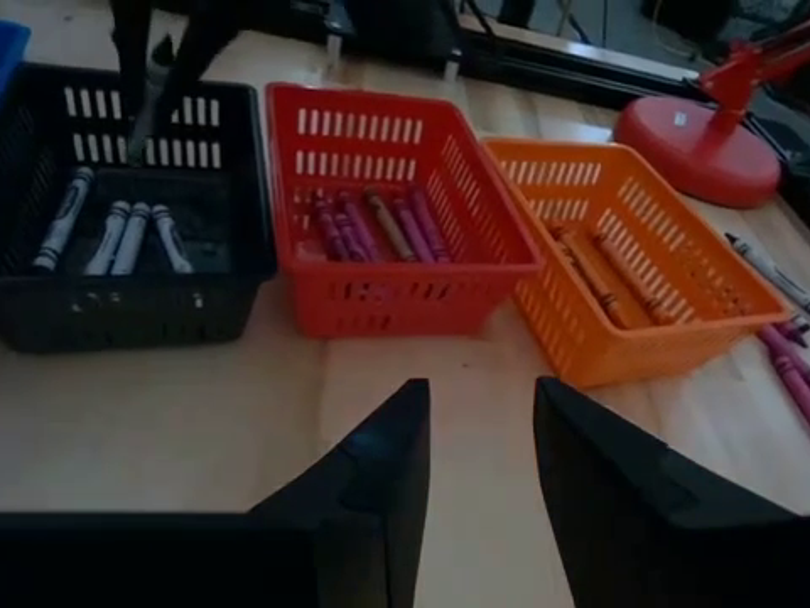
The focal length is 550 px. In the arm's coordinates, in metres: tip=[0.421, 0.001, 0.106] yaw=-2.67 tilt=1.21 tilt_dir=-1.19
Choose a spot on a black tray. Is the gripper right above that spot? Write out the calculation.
Black tray: at (86, 316)
Going straight down, the gripper lands at: (382, 606)
Gap right in the image ≈ -0.122 m
Gap up in the image ≈ 0.076 m
Image right, in the arm's axes = (cos(yaw), sin(yaw)) = (cos(-2.67), sin(-2.67)) = (-0.891, -0.454)
Image up, in the arm's axes = (-sin(yaw), cos(yaw)) = (0.454, -0.891)
Move = gap right * image right + gap up * image up = -0.122 * (-0.891, -0.454) + 0.076 * (0.454, -0.891) = (0.143, -0.012) m
Goal = tip + move = (0.421, 0.001) + (0.143, -0.012) = (0.564, -0.011) m
Length of the move = sqrt(0.143^2 + (-0.012)^2) = 0.144 m
Lined up (within 0.02 m)? 0.144 >= 0.02, so no
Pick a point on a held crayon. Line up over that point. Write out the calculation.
Held crayon: at (144, 112)
Going straight down, the gripper lands at: (382, 606)
Gap right in the image ≈ -0.132 m
Gap up in the image ≈ 0.164 m
Image right, in the arm's axes = (cos(yaw), sin(yaw)) = (cos(-2.67), sin(-2.67)) = (-0.891, -0.454)
Image up, in the arm's axes = (-sin(yaw), cos(yaw)) = (0.454, -0.891)
Move = gap right * image right + gap up * image up = -0.132 * (-0.891, -0.454) + 0.164 * (0.454, -0.891) = (0.192, -0.086) m
Goal = tip + move = (0.421, 0.001) + (0.192, -0.086) = (0.613, -0.085) m
Length of the move = sqrt(0.192^2 + (-0.086)^2) = 0.210 m
Lined up to begin with (within 0.02 m)? 0.210 >= 0.02, so no
